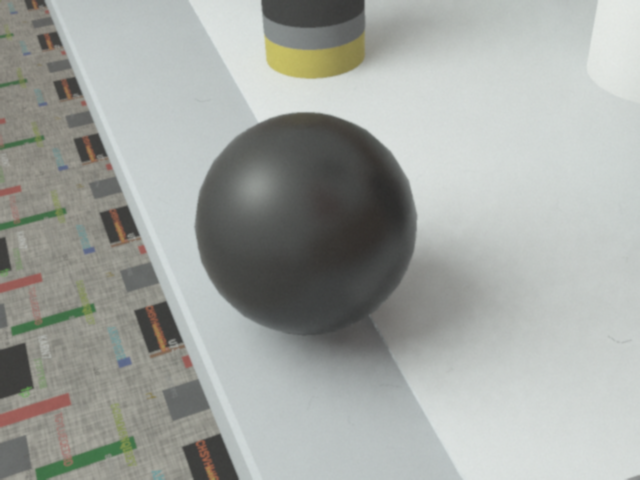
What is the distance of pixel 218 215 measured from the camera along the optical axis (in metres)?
0.226

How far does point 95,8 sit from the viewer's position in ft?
1.578

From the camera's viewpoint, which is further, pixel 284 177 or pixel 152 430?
pixel 152 430

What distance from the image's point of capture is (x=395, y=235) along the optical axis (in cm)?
22.8

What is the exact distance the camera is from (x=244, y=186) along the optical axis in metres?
0.222

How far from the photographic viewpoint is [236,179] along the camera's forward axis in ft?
0.736

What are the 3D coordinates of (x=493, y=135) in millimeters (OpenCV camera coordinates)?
(73, -44, 349)

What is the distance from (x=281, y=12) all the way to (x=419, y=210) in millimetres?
130

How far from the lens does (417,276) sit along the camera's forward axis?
0.280m

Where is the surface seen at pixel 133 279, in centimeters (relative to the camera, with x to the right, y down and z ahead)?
(-28.1, 5.9, 124.2)

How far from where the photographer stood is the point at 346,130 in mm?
232

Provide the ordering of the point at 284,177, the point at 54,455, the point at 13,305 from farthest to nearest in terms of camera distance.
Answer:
the point at 13,305, the point at 54,455, the point at 284,177

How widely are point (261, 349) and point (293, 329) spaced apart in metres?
0.025

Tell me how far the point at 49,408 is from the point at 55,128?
730 millimetres

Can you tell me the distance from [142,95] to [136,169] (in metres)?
0.065

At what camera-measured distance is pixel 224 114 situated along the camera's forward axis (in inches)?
14.81

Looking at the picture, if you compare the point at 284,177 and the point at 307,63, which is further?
the point at 307,63
